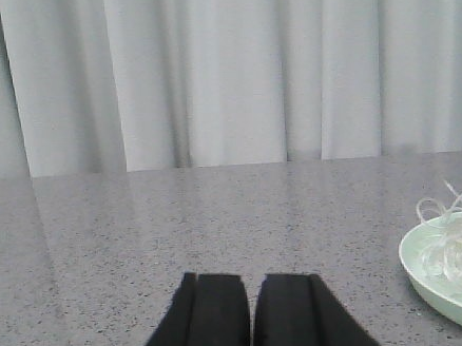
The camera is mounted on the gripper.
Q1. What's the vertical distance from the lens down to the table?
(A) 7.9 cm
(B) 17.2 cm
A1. B

